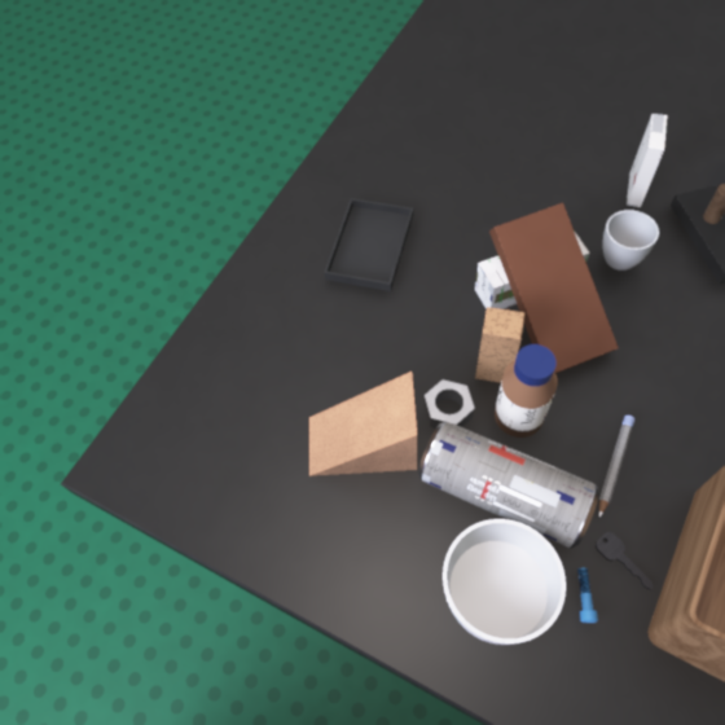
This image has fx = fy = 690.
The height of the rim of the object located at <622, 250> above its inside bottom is 4.0 centimeters.
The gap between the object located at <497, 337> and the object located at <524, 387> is 1.0 centimeters.
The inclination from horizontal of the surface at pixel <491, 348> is 90°.
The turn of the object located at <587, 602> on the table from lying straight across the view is 89°.
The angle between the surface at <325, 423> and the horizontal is 39°.
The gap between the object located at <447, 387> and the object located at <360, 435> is 1.2 centimeters.
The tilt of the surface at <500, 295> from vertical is 0°.
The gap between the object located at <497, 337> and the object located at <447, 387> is 2.0 centimeters.
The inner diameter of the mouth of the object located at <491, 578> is 8.2 centimeters.
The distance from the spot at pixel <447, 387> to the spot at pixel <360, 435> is 9.3 centimeters.
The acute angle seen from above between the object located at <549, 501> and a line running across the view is 27°.
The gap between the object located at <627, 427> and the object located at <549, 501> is 1.0 centimeters.
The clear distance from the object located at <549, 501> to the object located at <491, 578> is 0.6 centimeters.
